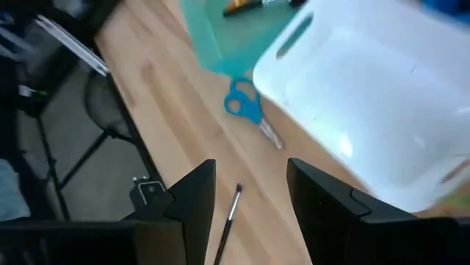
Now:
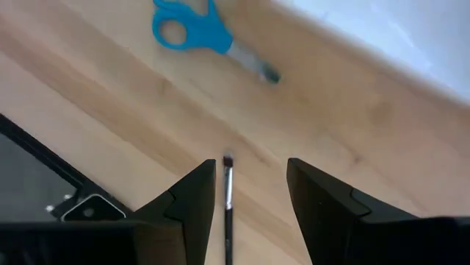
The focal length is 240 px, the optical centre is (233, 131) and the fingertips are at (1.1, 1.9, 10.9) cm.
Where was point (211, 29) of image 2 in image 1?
[253, 108]
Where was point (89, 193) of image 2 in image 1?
[155, 180]
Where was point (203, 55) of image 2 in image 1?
[246, 122]
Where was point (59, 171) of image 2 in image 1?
[148, 168]
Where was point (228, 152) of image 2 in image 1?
[241, 181]
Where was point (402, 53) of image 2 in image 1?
[353, 158]
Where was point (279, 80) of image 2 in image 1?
[282, 147]
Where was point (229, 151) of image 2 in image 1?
[241, 181]
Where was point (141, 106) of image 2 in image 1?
[204, 141]
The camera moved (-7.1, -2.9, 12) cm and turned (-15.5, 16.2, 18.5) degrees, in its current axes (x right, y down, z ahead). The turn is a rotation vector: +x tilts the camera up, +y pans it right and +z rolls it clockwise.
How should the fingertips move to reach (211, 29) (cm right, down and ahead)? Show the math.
In image 1: (253, 108)
Lens distortion: small
With the camera's turn undone = (253, 108) rotated by (15.5, -16.2, -18.5) degrees = (164, 44)
Parallax in x = 164 - 211 = -47 px
Pixels from centre = 164 - 233 = -69 px
Depth = (focal length * move right - pixels from centre * move ahead) / parallax = (240 * (-7.1) - (-69) * 12) / (-47) = (-1704 - (-828)) / (-47) = -876 / (-47) = 18.6 cm
Right of the camera = (x - centre x) * depth / focal length = (211 - 233) * 18.6 / 240 = -1.7 cm
Down from the camera = (y - centre y) * depth / focal length = (29 - 131) * 18.6 / 240 = -7.9 cm
From the fingertips = (right, down, depth) - fingertips = (-1.7, -7.9, 18.6) - (1.1, 1.9, 10.9) = (-2.8, -9.8, 7.7) cm
Would closing now pinch that exact spot? no
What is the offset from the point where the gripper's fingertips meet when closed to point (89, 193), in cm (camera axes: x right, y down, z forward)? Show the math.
In image 1: (155, 180)
Lens distortion: small
With the camera's turn undone = (155, 180) rotated by (15.5, -16.2, -18.5) degrees = (87, 153)
Parallax in y = 153 - 193 = -40 px
Pixels from centre = 153 - 131 = 22 px
Depth = (focal length * move down - pixels from centre * move ahead) / parallax = (240 * (-2.9) - 22 * 12) / (-40) = (-696 - 264) / (-40) = -960 / (-40) = 24.0 cm
Right of the camera ~ -14.6 cm
Down from the camera ~ 6.3 cm
From the fingertips = (right, down, depth) - fingertips = (-14.6, 6.3, 24.0) - (1.1, 1.9, 10.9) = (-15.7, 4.4, 13.1) cm
Would closing now pinch that exact spot? no
